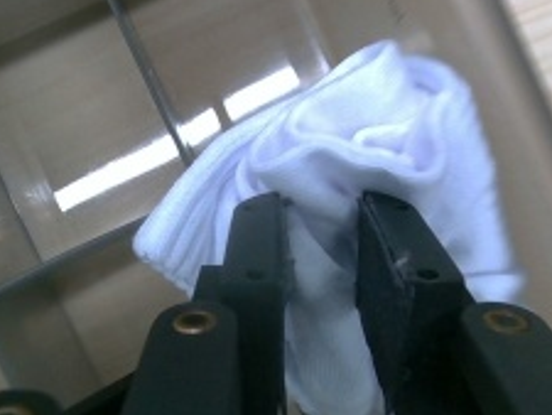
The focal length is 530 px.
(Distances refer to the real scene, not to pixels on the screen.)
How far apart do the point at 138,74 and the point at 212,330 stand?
126mm

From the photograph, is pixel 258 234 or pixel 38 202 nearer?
pixel 258 234

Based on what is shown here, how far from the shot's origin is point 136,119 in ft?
0.57

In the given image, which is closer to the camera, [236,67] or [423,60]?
[423,60]

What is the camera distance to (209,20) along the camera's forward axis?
0.17 metres

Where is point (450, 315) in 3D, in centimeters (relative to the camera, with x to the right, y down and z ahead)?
(2.5, 1.5, 7.6)

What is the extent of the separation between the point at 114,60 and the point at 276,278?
125 millimetres

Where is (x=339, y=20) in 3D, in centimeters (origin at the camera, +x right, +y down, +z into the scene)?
(1.9, -5.7, 16.1)

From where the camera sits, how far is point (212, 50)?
175mm

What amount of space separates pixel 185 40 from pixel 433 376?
0.14 metres

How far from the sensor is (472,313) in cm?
7.3

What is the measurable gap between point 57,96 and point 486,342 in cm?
15.2

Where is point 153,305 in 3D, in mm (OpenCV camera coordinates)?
(-40, 32, 173)

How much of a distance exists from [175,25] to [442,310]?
136 millimetres

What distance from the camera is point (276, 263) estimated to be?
0.08 meters

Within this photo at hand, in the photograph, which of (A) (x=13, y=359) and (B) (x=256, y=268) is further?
(A) (x=13, y=359)

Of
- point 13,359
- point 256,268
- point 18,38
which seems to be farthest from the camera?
point 18,38

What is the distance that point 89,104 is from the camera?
0.17m

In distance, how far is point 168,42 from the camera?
6.85 inches

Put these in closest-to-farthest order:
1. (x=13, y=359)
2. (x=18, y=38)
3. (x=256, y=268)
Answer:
1. (x=256, y=268)
2. (x=13, y=359)
3. (x=18, y=38)

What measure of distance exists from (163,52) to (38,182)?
0.06 meters

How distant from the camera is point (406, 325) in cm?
7.7

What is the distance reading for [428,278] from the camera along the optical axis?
0.255ft
